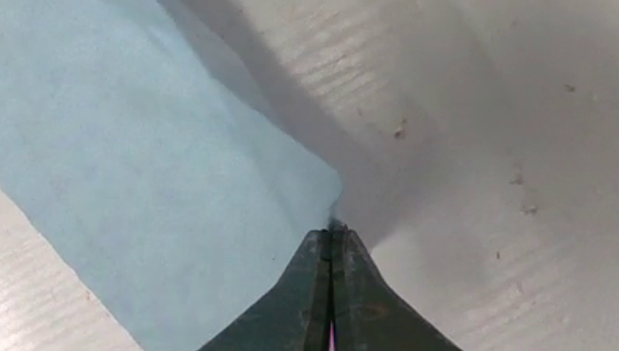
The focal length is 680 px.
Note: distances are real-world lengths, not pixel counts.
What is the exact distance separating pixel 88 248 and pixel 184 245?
3.0cm

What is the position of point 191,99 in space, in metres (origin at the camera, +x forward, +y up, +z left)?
(0.196, 0.022, 0.034)

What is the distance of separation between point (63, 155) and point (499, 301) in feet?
0.444

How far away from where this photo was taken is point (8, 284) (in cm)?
21.5

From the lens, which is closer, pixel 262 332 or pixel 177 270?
pixel 262 332

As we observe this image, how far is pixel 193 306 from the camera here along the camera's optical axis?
0.207 meters

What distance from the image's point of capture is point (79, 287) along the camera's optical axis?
0.212 metres

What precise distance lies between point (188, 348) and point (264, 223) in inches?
1.85

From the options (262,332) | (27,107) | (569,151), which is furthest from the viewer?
(27,107)

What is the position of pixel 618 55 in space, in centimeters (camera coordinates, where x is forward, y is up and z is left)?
(17.7, 3.2, -8.3)

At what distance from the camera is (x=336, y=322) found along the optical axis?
0.096m

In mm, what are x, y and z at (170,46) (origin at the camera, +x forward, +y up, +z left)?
(195, 37, 40)

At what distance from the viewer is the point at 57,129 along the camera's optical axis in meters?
0.204

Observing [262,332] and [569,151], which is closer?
[262,332]

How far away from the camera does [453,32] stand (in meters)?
0.183

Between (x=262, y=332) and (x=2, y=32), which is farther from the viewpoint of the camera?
(x=2, y=32)

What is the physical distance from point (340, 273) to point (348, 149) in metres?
0.083

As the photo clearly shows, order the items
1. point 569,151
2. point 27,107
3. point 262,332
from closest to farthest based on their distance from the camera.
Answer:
1. point 262,332
2. point 569,151
3. point 27,107

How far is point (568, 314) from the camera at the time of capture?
190mm

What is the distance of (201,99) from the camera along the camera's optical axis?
0.643 ft

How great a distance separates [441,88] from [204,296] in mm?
93

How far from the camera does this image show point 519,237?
189 mm

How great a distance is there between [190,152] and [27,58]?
56 millimetres
